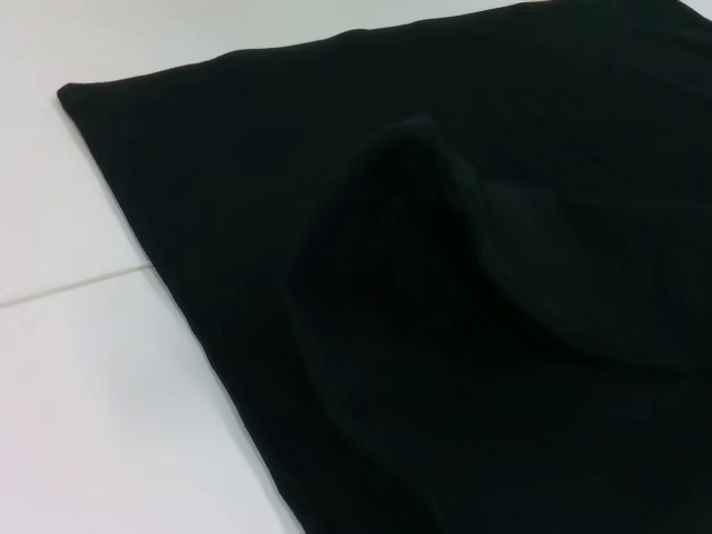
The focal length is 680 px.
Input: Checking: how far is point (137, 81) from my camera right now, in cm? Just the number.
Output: 43.6
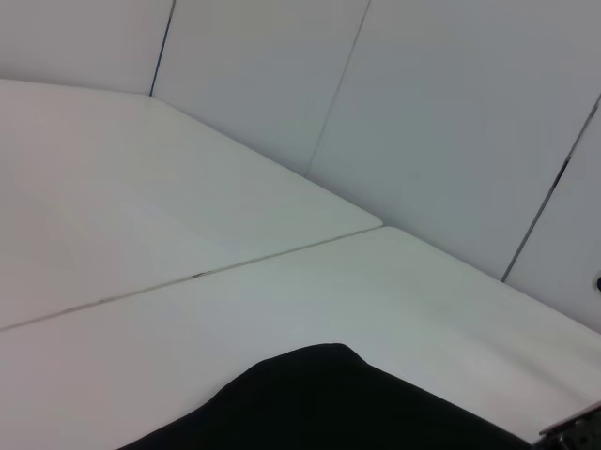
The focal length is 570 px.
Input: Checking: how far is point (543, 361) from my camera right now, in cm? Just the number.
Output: 65.8
